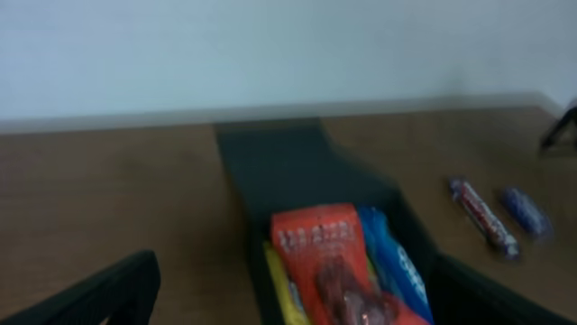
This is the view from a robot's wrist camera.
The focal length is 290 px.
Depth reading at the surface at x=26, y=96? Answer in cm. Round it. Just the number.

42

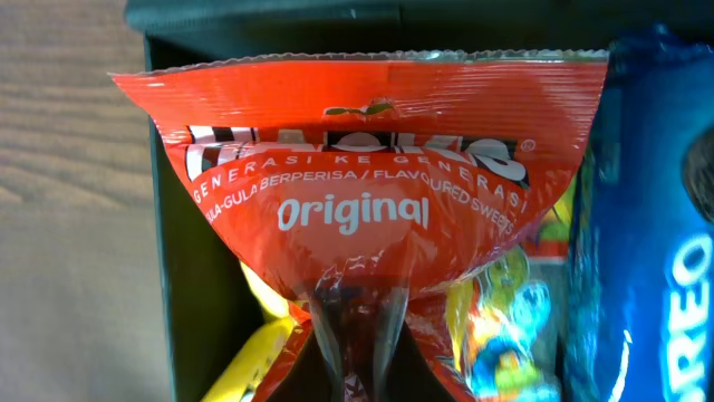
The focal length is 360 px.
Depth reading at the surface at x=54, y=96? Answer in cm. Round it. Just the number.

21

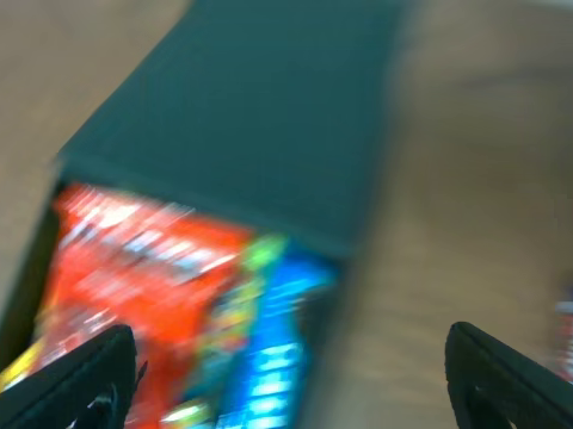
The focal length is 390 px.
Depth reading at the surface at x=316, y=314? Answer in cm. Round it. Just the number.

27

